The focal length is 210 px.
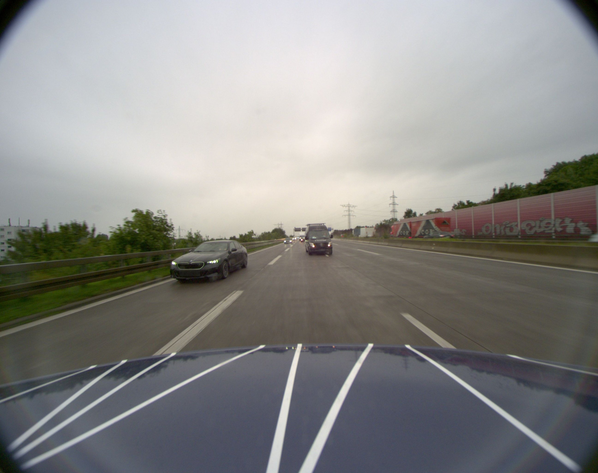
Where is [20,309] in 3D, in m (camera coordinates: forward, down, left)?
(4.83, 1.61, 6.43)

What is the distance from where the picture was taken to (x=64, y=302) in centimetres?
568

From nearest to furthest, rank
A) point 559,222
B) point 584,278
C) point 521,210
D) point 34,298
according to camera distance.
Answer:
point 34,298 → point 584,278 → point 559,222 → point 521,210

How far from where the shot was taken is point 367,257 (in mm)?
14996

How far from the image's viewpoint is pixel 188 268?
7442 mm

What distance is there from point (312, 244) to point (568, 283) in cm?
1450

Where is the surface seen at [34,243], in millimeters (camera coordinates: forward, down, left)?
(14743, 312, 18642)

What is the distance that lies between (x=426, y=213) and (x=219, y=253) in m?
63.5

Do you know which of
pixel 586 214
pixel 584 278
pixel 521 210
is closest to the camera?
pixel 584 278

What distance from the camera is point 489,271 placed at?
8483mm

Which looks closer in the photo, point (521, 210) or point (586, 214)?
point (586, 214)

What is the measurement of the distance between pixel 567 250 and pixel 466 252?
16.5 feet

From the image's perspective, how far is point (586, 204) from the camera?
75.1 ft

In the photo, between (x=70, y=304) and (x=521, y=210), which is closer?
(x=70, y=304)

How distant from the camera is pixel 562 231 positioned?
2504cm

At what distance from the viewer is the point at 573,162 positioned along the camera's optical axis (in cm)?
5494

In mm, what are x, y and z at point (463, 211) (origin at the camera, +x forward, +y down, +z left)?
(40536, -5240, -31507)

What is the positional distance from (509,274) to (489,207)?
3619 cm

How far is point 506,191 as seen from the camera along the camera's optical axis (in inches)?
1424

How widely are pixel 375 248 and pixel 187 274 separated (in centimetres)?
1939

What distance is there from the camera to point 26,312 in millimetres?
4760

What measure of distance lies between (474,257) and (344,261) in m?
7.74

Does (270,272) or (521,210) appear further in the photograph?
(521,210)
